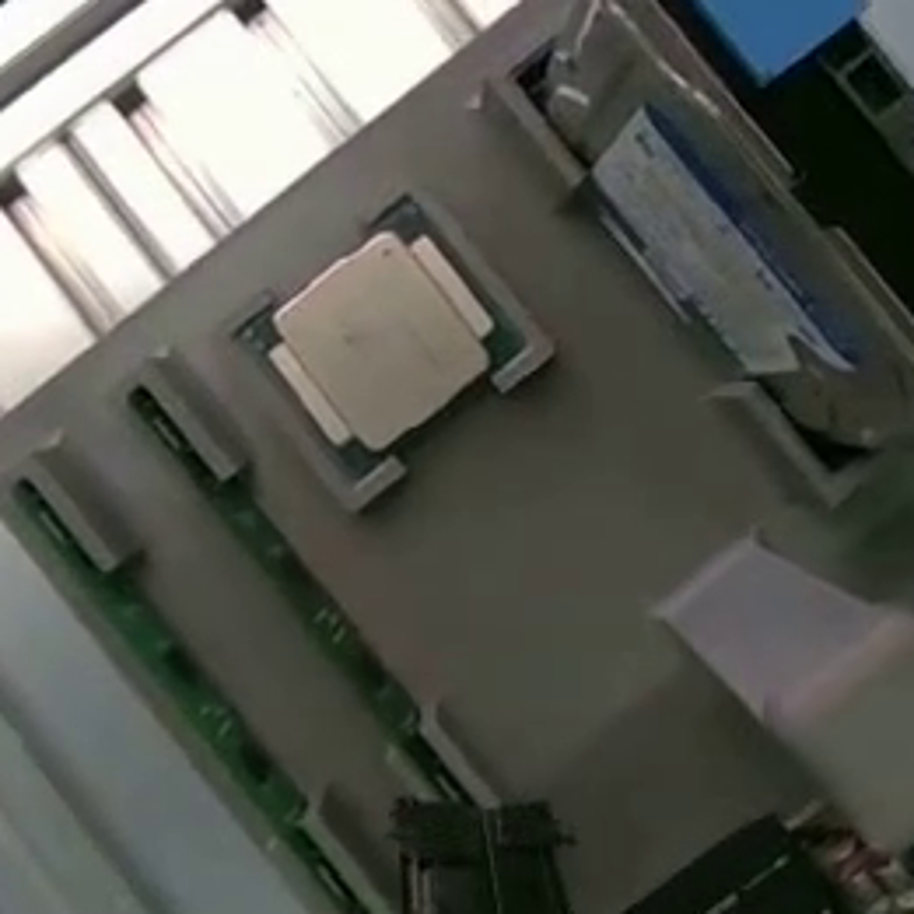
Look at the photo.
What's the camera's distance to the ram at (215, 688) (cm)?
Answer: 34.6 cm
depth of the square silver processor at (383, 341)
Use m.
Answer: 0.337 m
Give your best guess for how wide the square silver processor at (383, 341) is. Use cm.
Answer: 5.0 cm
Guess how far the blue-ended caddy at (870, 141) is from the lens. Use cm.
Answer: 20.3 cm
